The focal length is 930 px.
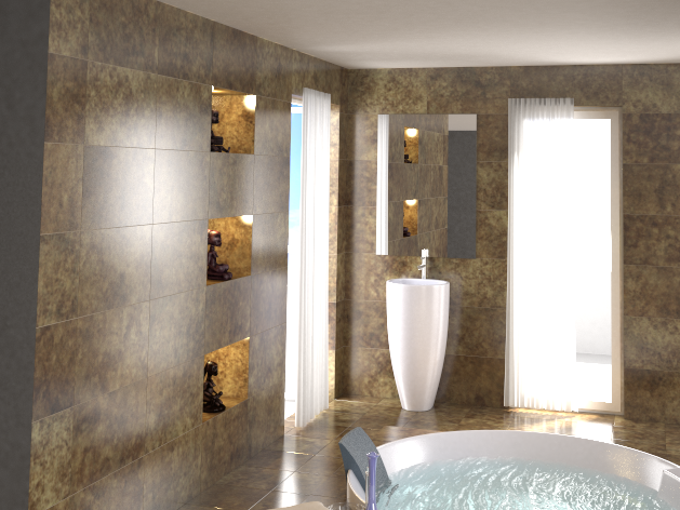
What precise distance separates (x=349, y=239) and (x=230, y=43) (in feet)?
8.15

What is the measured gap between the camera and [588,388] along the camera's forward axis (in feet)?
25.7

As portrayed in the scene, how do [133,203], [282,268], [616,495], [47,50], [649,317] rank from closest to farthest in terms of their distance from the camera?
1. [47,50]
2. [133,203]
3. [616,495]
4. [282,268]
5. [649,317]

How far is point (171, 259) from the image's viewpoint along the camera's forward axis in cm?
470

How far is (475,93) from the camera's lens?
6.91 meters

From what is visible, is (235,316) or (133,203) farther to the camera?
(235,316)

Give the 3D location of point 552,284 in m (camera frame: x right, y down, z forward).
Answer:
(1.53, 0.20, 6.81)

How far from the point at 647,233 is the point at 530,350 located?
118 centimetres

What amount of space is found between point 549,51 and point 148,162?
9.44ft

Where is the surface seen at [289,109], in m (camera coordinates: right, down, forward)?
(-0.33, -0.95, 6.06)

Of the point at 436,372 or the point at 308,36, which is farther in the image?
the point at 436,372

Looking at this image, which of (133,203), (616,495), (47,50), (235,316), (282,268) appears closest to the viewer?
(47,50)

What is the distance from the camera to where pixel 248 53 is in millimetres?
5404

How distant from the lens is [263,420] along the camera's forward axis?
5944mm

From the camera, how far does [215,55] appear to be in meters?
5.00

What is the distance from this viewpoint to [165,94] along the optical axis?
4522mm

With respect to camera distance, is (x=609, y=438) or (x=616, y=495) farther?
(x=609, y=438)

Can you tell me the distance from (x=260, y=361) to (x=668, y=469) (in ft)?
7.76

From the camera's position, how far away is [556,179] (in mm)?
6771

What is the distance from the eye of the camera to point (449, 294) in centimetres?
689

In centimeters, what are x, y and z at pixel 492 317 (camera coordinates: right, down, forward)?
(112, 44, 701)

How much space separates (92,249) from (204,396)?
5.31 feet

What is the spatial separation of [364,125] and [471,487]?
309cm
